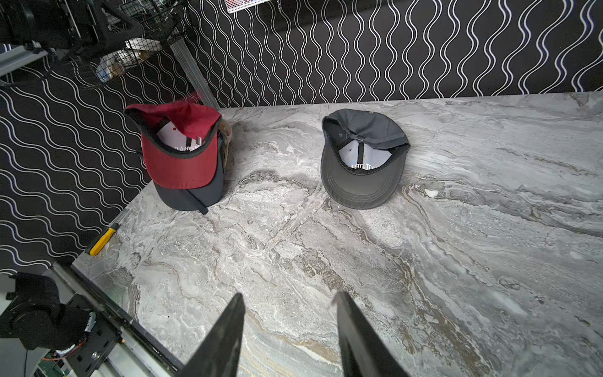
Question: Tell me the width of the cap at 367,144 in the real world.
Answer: I'd say 16.9 centimeters.

